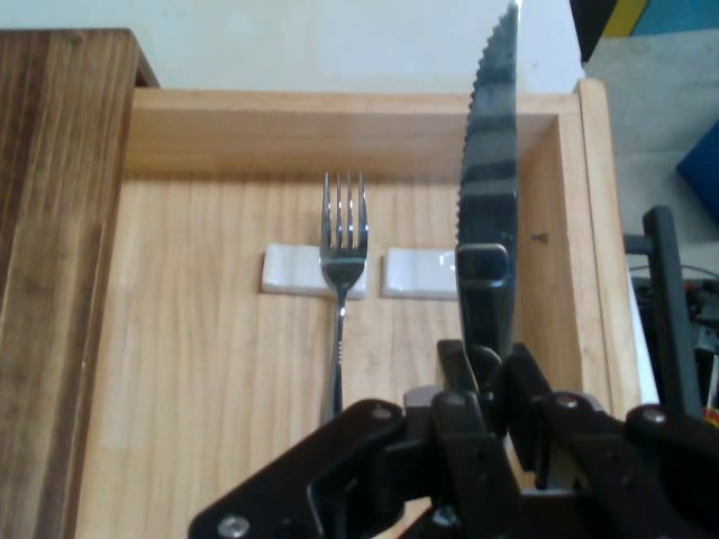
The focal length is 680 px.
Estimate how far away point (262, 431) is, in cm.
45.0
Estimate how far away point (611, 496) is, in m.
0.100
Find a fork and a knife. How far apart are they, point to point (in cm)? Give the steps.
Fork: at (343, 255), depth ≈ 46.5 cm
Knife: at (485, 253), depth ≈ 17.1 cm
Gap across the image ≈ 4.4 cm
Depth gap = 46.5 − 17.1 = 29.4 cm
Distance = √(gap across the image² + depth gap²) = √(4.4² + 29.4²) = 29.7 cm
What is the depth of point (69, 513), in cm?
34.0
